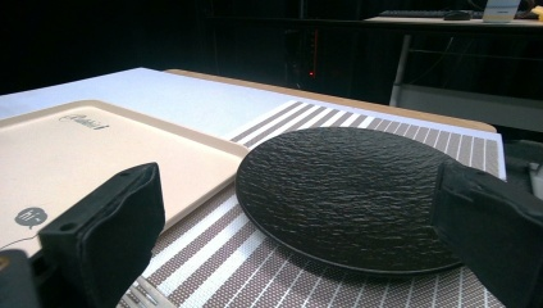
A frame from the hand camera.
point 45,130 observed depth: 15.4in.
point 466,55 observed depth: 56.1in.
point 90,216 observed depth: 2.4in.
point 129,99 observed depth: 20.3in.
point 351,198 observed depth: 9.4in.
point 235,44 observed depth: 55.0in.
